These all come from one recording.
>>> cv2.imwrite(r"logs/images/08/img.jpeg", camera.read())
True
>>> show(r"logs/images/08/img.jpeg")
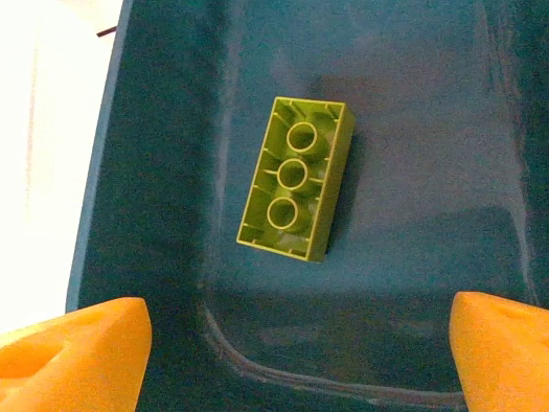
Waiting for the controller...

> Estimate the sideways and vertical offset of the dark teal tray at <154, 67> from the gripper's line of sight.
Translate 6.0 centimeters to the left and 3.1 centimeters up.
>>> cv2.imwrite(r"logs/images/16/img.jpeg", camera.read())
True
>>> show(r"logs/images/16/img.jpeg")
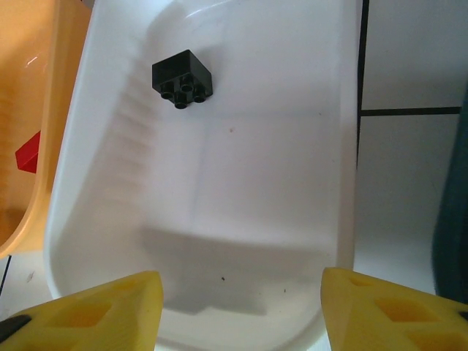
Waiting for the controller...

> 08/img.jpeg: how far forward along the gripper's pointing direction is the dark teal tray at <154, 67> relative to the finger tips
10.8 centimeters along the approach axis.
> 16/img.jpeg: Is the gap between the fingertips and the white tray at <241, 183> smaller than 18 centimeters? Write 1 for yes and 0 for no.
1
